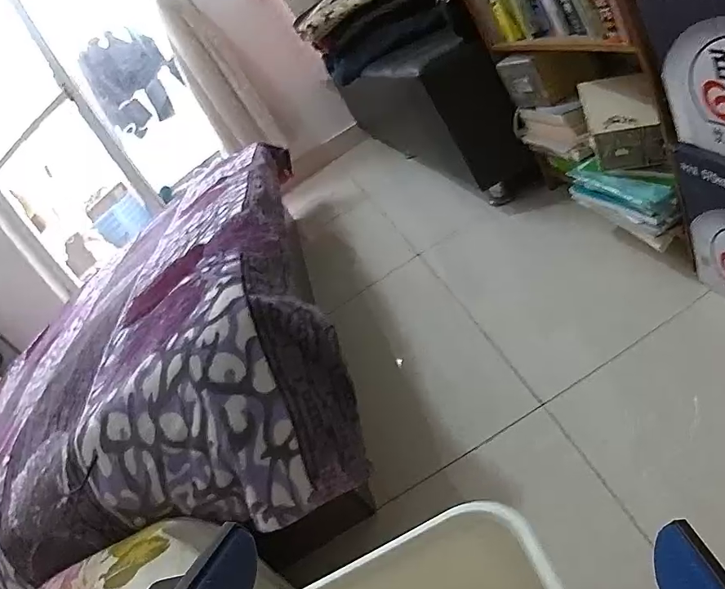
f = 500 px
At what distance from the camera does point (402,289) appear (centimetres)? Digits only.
108.5
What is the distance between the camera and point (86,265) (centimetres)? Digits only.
254.0
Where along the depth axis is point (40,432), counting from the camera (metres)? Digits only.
0.665
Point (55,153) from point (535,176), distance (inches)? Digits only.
94.2
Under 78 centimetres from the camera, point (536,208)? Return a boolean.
False
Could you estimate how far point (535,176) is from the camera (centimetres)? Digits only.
112.6
